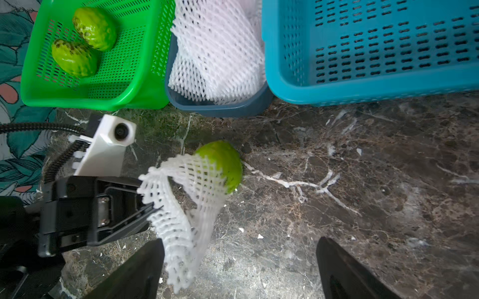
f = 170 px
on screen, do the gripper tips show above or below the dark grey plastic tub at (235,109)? In the shot, the gripper tips are below the dark grey plastic tub at (235,109).
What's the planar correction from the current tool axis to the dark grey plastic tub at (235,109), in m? It's 0.004 m left and 0.041 m up.
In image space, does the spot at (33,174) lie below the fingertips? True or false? False.
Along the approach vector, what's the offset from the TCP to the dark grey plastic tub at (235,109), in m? The dark grey plastic tub at (235,109): 0.142 m.
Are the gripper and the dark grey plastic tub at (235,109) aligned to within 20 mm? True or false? False.
